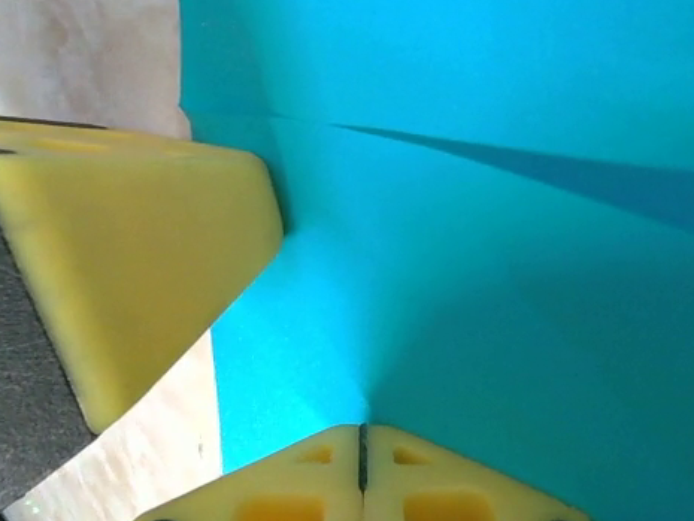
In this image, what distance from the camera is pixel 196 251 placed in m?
0.08

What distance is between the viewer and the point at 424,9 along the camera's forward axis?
66 mm

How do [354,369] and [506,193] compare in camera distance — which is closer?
[506,193]

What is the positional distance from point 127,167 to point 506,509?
0.197 ft

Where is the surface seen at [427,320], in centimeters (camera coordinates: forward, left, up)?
(7.8, -1.1, -0.8)

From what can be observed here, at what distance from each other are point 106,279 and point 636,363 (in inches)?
2.36

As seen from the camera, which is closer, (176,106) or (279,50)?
(279,50)

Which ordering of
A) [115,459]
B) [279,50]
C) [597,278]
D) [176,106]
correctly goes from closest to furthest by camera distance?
[597,278], [279,50], [176,106], [115,459]

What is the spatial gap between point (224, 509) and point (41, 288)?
0.03 m

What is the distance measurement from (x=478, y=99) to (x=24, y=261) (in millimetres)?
54

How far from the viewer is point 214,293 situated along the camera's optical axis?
83 millimetres

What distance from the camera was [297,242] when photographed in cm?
9.4

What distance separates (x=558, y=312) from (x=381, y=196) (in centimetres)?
2.8

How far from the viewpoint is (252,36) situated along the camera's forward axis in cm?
8.9

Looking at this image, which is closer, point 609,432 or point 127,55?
point 609,432

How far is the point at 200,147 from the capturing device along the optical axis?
0.308 feet

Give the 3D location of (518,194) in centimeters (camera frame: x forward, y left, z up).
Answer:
(6.4, -1.9, 0.7)

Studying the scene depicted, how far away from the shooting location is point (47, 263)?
6.6cm

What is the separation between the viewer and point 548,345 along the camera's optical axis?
66 millimetres

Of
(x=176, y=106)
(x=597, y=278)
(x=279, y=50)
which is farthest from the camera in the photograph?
(x=176, y=106)

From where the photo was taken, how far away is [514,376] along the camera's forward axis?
7.1 centimetres

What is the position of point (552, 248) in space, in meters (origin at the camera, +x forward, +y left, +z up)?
(0.063, -0.022, 0.001)

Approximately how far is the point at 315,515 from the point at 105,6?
0.10 metres
